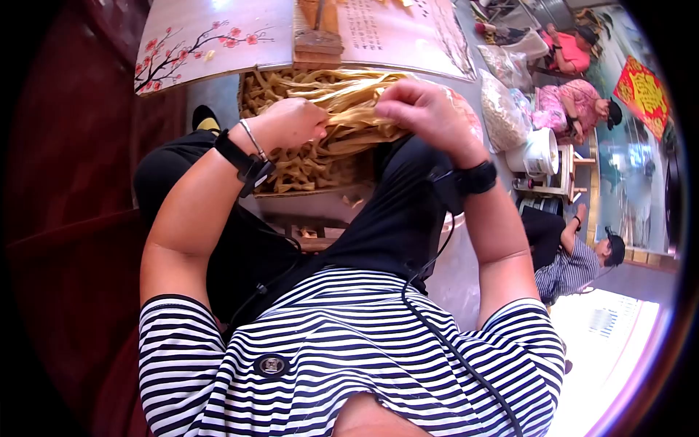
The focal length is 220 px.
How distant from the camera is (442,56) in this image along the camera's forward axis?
12.67 inches

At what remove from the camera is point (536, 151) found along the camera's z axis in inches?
38.67

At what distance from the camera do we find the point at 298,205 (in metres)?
0.73

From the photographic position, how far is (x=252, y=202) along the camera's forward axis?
700mm

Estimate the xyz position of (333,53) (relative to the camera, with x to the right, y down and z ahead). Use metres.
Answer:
(-0.012, -0.179, 0.226)

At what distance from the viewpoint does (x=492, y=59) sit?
1.10m

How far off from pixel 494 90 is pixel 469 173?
1248mm

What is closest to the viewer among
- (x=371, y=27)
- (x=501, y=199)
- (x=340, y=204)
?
(x=501, y=199)

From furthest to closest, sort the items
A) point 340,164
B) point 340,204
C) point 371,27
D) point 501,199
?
1. point 340,204
2. point 340,164
3. point 371,27
4. point 501,199

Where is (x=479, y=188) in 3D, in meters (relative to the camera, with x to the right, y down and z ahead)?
(0.177, -0.018, 0.251)

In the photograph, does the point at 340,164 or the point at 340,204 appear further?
the point at 340,204

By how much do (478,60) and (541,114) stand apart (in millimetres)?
614

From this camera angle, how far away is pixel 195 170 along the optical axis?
223mm

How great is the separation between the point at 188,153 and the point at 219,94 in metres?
0.49

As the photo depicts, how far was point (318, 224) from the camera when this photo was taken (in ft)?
2.41

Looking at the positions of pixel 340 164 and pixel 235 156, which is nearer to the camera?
pixel 235 156

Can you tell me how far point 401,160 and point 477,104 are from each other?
4.073 ft

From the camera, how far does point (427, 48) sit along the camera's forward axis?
307 millimetres

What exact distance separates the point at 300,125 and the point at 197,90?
1.990ft

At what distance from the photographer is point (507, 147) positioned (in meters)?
1.09

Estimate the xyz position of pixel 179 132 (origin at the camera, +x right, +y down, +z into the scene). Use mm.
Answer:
(-511, -220, 539)

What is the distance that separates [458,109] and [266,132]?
467 millimetres
